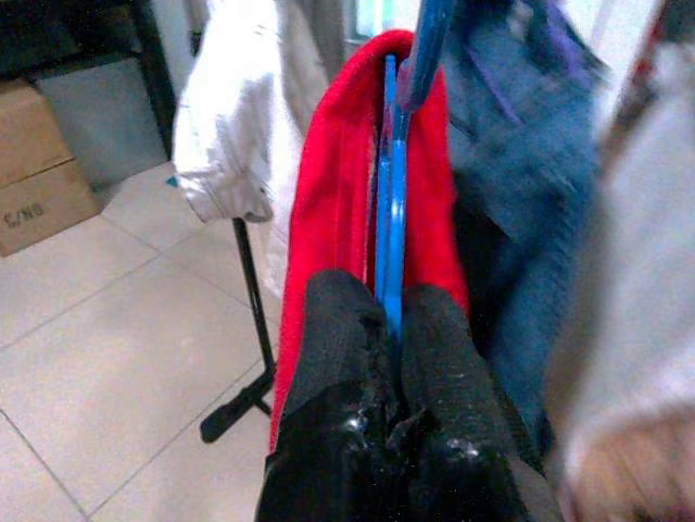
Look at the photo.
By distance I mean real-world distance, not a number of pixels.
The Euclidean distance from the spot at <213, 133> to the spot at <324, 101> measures 12.9 inches.
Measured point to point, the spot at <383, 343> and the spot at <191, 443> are 37.4 inches apart.
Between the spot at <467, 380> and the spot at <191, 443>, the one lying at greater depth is the spot at <191, 443>.
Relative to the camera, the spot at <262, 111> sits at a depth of 15.4 inches.
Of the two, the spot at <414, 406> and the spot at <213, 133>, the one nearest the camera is the spot at <414, 406>.
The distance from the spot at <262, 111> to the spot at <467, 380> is 14.6 inches.
